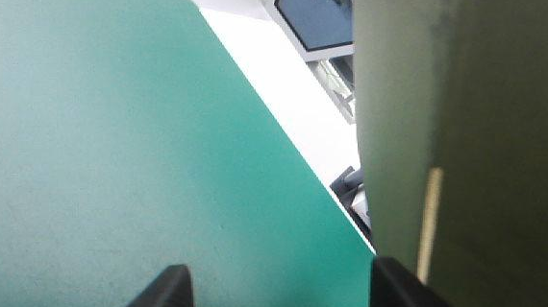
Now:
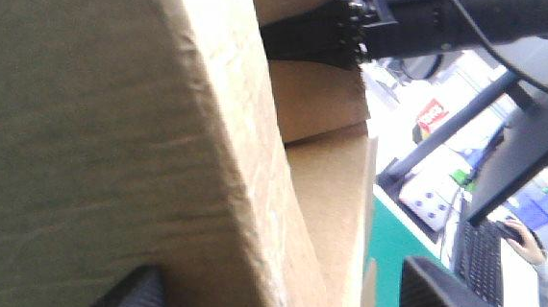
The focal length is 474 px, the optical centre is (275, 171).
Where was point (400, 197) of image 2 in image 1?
[352, 205]
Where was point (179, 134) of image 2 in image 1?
moved
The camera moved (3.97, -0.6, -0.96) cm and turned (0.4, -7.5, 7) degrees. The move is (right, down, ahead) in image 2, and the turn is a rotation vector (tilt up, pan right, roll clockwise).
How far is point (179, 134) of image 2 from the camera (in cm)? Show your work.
In image 1: it moved, so can't triangulate
Estimated depth ~ 10.1 cm
